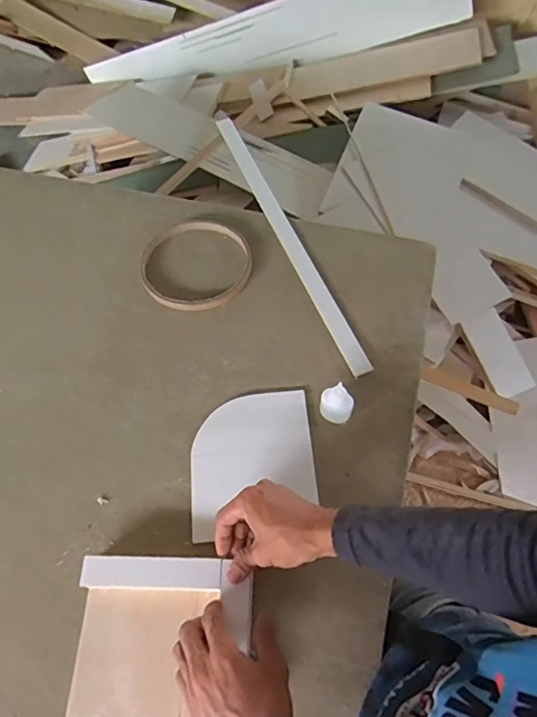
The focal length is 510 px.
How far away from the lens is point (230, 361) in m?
0.690

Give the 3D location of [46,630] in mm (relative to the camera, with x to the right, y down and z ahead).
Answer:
(-236, 289, 539)

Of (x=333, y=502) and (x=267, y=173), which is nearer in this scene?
(x=333, y=502)

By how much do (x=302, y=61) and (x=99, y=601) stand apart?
177.1 centimetres

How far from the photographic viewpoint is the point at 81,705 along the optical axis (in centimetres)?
50.6

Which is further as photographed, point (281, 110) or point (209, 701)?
point (281, 110)

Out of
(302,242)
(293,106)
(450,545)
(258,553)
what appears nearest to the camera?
(450,545)

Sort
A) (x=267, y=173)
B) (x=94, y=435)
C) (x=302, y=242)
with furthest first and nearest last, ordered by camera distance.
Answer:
(x=267, y=173), (x=302, y=242), (x=94, y=435)

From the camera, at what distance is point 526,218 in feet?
4.509

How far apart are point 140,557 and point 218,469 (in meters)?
0.132

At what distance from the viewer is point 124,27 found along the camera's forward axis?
75.83 inches

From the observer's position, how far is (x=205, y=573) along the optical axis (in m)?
0.540

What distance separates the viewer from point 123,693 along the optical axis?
1.677 feet

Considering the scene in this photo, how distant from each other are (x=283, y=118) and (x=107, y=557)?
1402mm

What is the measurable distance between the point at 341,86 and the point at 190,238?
1.341m

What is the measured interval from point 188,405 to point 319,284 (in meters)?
0.258

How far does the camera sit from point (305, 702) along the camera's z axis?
50.5 centimetres

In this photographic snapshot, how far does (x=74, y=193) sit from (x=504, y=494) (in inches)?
48.32

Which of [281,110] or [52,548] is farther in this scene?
[281,110]

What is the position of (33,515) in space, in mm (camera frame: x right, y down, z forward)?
(-279, 187, 602)

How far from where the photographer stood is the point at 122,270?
76.2 cm

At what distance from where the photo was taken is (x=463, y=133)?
4.609 feet

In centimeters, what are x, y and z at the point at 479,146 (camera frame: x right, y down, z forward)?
(59.3, -59.6, 142.2)
